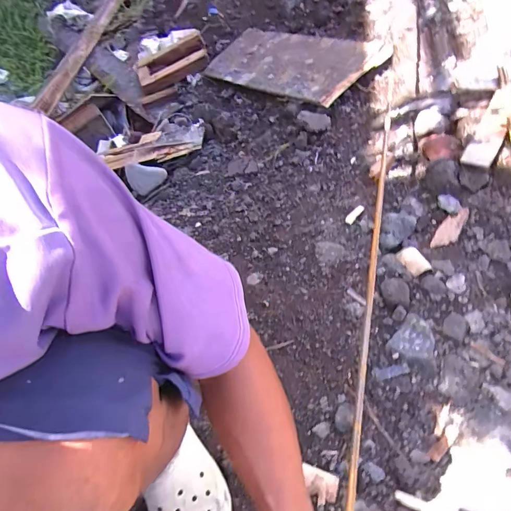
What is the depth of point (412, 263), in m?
0.708
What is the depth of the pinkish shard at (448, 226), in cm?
76.2
